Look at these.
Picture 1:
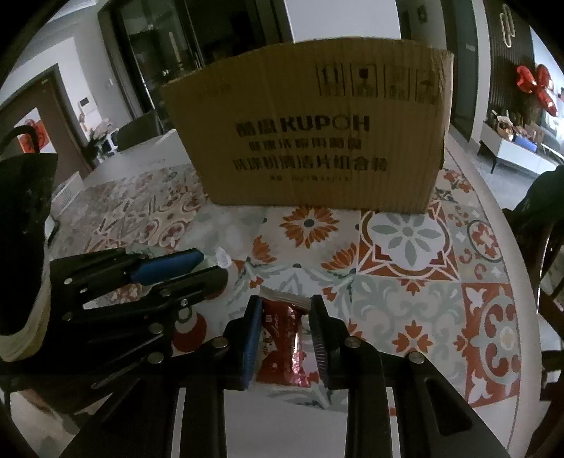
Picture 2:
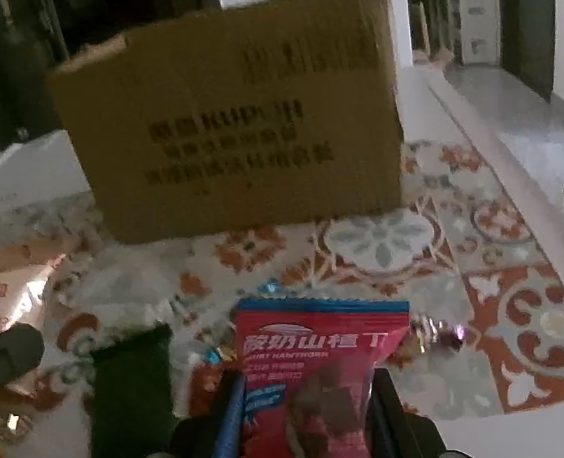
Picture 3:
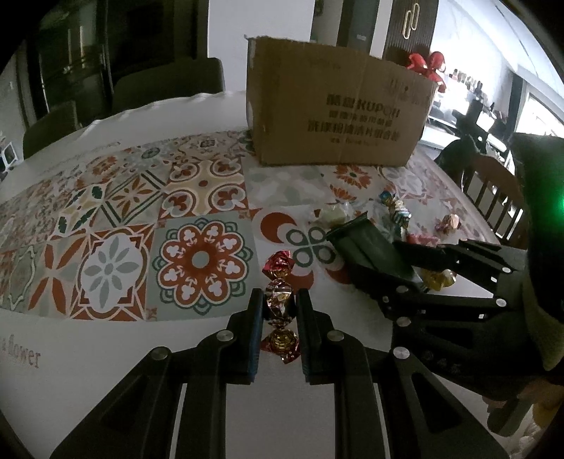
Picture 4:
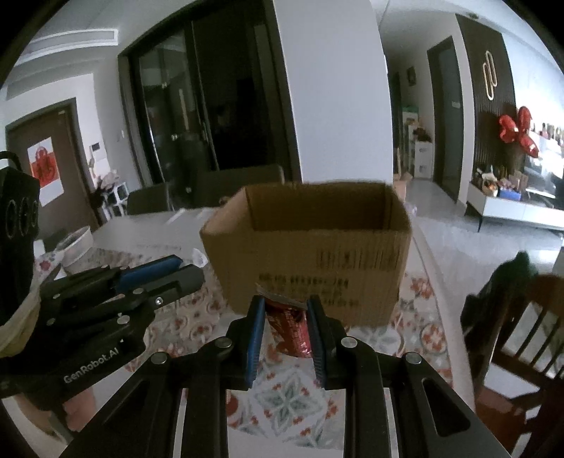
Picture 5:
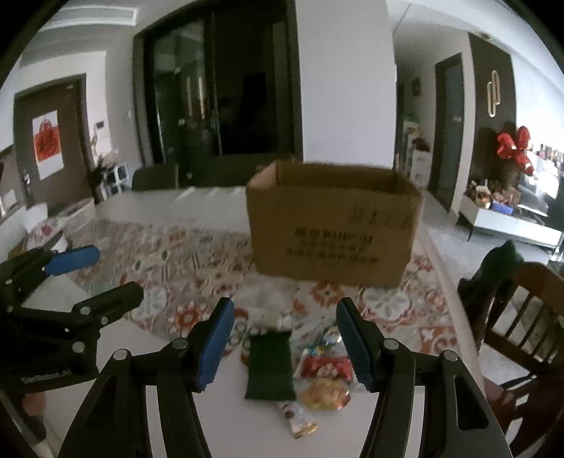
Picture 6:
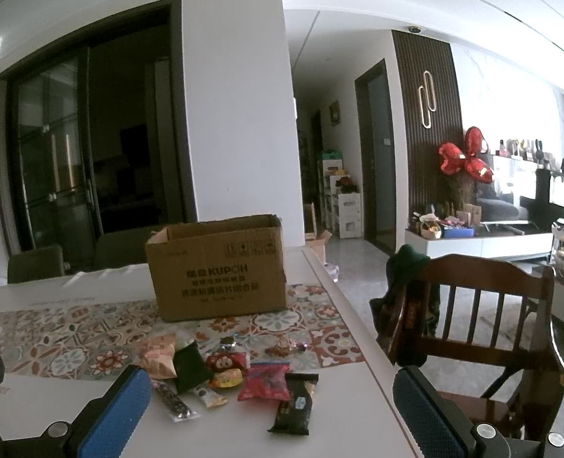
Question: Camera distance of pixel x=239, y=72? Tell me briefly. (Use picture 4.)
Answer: Estimated at 120.3cm.

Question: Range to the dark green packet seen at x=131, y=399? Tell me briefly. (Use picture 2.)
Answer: Looks like 19.4cm.

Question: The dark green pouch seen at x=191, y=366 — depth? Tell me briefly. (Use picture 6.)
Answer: Approximately 33.6cm.

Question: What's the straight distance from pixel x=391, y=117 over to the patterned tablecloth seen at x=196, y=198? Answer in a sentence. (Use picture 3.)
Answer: I get 24.7cm.

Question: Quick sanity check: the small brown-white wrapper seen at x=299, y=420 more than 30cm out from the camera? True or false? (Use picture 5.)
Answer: False

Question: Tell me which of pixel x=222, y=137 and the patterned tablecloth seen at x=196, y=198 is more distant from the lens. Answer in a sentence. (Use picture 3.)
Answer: That would be pixel x=222, y=137.

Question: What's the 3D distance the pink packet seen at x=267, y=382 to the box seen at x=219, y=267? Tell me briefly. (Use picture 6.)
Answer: Straight line: 22.3cm.

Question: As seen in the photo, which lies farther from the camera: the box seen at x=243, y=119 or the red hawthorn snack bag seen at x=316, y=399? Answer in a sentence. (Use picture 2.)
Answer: That's the box.

